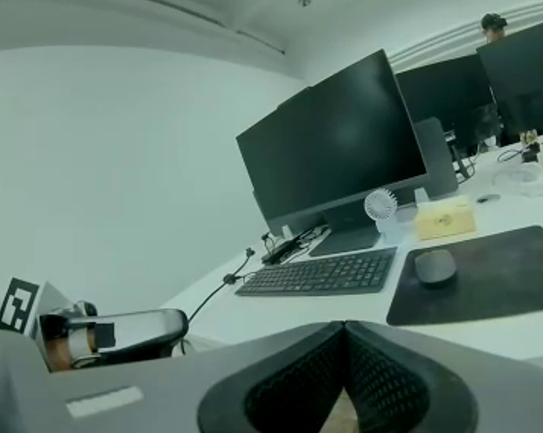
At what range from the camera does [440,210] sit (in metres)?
0.373

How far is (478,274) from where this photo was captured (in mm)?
229

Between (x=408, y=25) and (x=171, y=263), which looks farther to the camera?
(x=408, y=25)

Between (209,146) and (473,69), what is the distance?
6.515 ft

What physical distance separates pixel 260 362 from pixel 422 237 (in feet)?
1.492

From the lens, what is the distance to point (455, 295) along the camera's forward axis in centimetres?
22.6

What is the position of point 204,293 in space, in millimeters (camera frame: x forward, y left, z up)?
(768, 228, -253)

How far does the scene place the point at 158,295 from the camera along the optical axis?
4.986ft

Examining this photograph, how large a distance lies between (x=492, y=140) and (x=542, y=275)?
1.102m

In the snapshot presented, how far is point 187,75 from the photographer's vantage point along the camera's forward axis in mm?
2087

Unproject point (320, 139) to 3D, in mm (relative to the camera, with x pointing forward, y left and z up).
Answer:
(561, -118, 200)

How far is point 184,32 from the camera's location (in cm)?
219.0

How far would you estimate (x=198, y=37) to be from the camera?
2.302m

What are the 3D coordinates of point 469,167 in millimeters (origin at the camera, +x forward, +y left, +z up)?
(682, -777, 201)

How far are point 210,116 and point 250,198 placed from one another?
86.8 centimetres

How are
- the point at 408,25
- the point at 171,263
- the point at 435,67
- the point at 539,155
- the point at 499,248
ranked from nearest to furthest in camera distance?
the point at 499,248, the point at 539,155, the point at 435,67, the point at 171,263, the point at 408,25

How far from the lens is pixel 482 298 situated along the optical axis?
0.192 metres

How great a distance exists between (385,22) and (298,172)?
325.6 cm

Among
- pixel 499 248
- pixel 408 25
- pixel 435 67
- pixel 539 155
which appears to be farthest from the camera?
pixel 408 25

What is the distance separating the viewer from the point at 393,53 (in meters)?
2.358

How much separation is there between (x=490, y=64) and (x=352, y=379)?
1.024m

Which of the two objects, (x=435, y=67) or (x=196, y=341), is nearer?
(x=196, y=341)

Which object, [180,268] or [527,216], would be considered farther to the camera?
[180,268]
